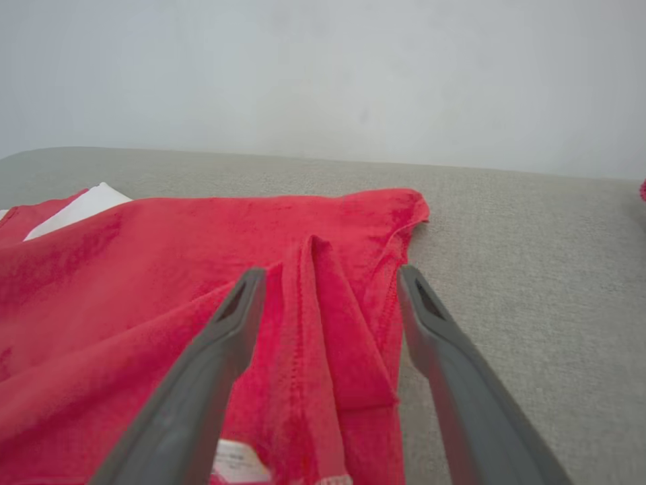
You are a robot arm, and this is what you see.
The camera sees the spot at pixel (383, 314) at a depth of 17 cm.
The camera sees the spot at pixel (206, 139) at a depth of 59 cm.
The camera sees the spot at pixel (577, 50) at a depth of 36 cm.
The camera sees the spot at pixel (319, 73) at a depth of 47 cm.
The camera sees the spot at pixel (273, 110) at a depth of 52 cm.
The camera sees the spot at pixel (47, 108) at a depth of 67 cm.
